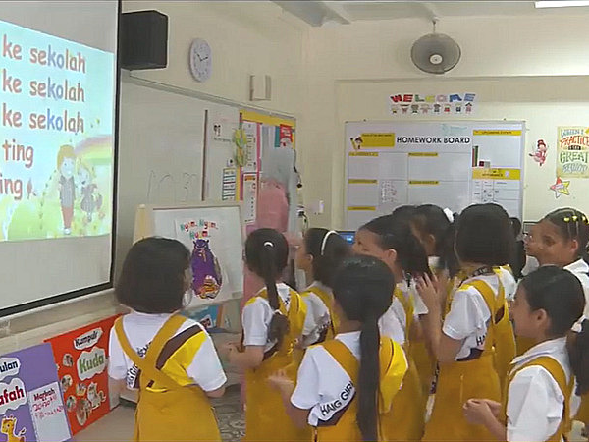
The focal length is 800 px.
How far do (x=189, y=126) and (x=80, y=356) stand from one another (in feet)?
4.96

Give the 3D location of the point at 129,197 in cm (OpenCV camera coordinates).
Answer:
(-83, -12, 394)

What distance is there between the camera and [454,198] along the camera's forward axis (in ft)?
20.2

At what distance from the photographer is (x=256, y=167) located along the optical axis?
5.38 m

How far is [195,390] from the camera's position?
2316 mm

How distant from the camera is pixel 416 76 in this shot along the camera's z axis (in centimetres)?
606

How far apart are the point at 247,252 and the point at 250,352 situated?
42 cm

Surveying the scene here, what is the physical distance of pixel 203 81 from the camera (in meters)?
4.61

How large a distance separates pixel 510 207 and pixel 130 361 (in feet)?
14.2

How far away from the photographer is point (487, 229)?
275 cm

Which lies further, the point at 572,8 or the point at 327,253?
the point at 572,8

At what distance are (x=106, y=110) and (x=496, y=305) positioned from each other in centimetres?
190

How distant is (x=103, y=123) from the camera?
3.52 metres

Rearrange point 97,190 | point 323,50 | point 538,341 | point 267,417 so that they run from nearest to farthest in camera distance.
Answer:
point 538,341
point 267,417
point 97,190
point 323,50

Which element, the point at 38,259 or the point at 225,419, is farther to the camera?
the point at 225,419

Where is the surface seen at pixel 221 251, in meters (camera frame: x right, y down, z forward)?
(-0.39, 0.17, 4.24)

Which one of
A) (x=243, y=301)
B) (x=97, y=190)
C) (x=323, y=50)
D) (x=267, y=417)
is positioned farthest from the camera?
(x=323, y=50)

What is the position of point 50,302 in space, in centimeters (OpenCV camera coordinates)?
(-100, 33, 323)

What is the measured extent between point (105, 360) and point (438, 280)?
166 cm

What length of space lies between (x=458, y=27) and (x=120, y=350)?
4456 mm

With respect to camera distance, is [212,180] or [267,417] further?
[212,180]

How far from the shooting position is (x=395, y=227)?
2962mm

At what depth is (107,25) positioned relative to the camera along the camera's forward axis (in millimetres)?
3569
